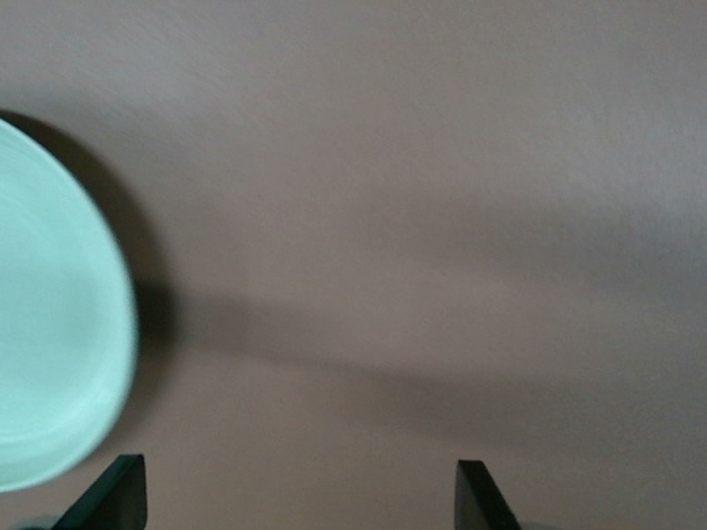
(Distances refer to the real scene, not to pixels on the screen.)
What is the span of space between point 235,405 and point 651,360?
213 millimetres

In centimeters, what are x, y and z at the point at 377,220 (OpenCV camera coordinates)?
(1.1, -2.1, 25.5)

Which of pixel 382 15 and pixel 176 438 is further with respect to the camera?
pixel 176 438

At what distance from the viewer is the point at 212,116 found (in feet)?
0.812

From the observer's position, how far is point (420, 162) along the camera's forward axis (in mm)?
249

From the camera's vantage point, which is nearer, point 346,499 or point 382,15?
point 382,15

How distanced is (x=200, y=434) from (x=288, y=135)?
165mm

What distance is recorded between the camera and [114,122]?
24.9cm

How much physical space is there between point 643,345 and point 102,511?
24.9 centimetres

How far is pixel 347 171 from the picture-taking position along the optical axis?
0.250m

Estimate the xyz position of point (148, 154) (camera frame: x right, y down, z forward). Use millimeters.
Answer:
(-99, -53, 252)

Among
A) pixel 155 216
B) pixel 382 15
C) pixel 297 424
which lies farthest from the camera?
pixel 297 424

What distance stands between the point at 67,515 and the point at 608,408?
0.251 meters

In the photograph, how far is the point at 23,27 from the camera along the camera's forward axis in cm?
24.3

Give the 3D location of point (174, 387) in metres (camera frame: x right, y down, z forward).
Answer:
(-0.096, 0.066, 0.275)

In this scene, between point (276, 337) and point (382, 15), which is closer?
point (382, 15)

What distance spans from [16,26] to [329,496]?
0.283 m

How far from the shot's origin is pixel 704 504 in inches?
10.99

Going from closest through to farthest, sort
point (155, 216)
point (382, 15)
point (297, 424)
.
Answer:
point (382, 15) → point (155, 216) → point (297, 424)

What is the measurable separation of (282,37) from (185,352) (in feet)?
0.530

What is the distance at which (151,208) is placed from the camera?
0.256 metres

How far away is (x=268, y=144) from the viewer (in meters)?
0.249

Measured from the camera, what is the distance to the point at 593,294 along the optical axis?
25.8 centimetres
